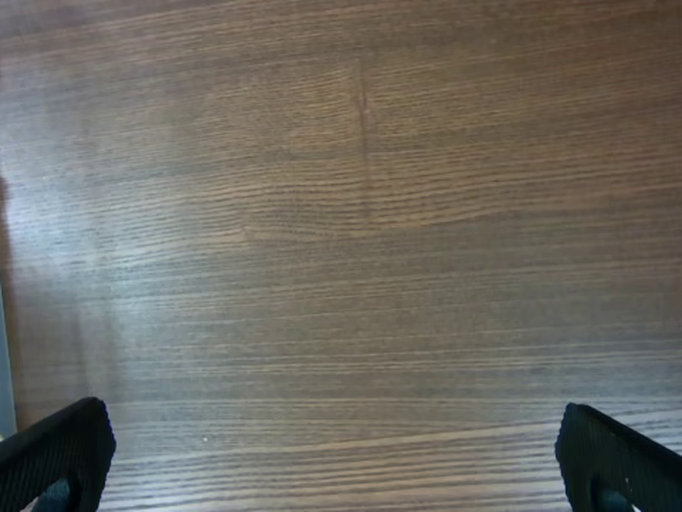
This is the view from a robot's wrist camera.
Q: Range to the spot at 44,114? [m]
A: roughly 0.281m
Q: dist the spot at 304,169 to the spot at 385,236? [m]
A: roughly 0.061m
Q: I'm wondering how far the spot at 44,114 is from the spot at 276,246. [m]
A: roughly 0.168m
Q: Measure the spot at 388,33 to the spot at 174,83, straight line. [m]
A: roughly 0.131m
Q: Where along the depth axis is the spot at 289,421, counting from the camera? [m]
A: roughly 0.271m
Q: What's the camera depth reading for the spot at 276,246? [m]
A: roughly 0.271m
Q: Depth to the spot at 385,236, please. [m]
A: roughly 0.266m
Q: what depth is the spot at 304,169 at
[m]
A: roughly 0.270m
